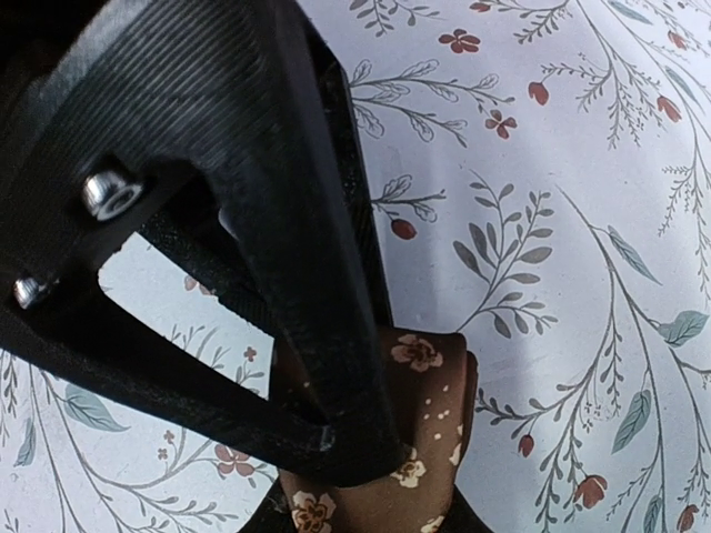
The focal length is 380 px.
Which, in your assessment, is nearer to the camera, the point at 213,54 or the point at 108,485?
the point at 213,54

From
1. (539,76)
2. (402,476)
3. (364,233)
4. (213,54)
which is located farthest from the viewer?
(539,76)

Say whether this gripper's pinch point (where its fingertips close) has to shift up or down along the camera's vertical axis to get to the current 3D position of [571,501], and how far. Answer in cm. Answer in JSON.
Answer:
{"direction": "down", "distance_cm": 2.1}

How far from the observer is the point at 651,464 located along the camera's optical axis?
0.088 meters

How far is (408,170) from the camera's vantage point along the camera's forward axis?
0.396ft

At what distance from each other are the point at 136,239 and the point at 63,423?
0.248ft

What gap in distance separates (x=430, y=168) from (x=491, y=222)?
0.088 ft

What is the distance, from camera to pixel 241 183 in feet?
0.104

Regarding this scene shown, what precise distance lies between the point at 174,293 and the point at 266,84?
10.3 centimetres

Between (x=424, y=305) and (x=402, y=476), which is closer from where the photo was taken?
(x=402, y=476)

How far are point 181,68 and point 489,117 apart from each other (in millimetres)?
124

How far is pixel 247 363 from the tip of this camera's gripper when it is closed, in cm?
4.3

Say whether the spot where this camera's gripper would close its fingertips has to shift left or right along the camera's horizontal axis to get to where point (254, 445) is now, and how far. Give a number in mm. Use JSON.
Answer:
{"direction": "left", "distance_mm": 18}

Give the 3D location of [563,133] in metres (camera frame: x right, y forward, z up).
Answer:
(0.078, 0.122, 0.049)

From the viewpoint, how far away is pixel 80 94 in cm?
2.4

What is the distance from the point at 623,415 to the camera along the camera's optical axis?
9.4 centimetres

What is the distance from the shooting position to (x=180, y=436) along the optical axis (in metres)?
0.100

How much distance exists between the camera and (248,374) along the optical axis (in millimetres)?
105

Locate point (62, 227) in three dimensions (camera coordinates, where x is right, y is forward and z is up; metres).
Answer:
(-0.030, 0.031, 0.004)

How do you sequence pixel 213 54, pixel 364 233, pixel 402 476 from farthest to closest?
pixel 364 233 > pixel 402 476 > pixel 213 54

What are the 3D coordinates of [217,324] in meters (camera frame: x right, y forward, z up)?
(-0.043, 0.110, -0.019)

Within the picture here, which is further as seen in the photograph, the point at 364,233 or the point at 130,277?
the point at 130,277

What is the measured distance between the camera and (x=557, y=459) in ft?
0.303

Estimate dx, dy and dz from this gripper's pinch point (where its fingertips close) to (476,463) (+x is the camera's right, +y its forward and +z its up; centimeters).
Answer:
(3.3, 0.1, -0.5)

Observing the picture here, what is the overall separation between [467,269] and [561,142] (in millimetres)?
64

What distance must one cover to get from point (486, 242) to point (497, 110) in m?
0.053

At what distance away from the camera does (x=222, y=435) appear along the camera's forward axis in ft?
0.177
